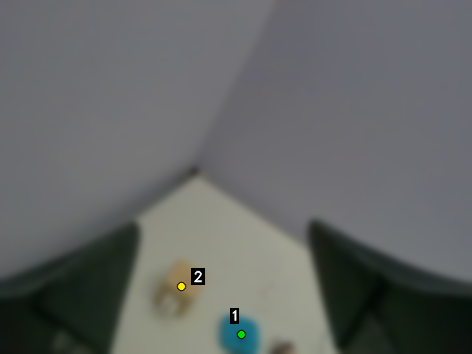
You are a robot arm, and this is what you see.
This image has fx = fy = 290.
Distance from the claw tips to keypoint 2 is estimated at 33.6 cm.
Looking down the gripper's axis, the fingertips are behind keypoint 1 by 4.2 cm.
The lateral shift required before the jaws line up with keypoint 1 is 1.0 cm right.
